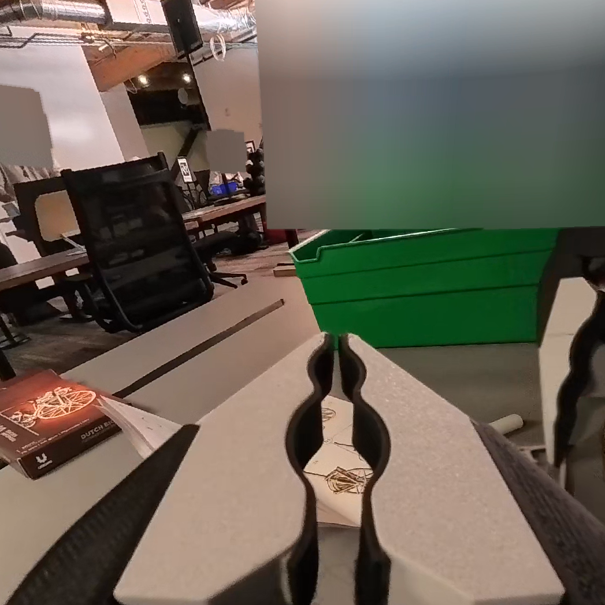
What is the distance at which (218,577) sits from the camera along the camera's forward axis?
6.2 cm

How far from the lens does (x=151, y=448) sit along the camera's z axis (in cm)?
22.4

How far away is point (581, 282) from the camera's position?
24.1cm

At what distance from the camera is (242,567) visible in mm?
63

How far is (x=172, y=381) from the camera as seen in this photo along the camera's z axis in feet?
1.589

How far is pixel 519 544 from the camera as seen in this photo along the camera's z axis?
0.063 meters

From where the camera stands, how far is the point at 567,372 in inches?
8.88

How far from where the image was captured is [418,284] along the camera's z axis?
38.7 cm

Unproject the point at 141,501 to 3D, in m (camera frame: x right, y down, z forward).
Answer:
(-0.027, 0.035, 0.076)

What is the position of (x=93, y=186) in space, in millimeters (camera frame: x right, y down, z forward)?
(-796, -403, 2011)

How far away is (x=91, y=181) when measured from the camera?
6.565ft
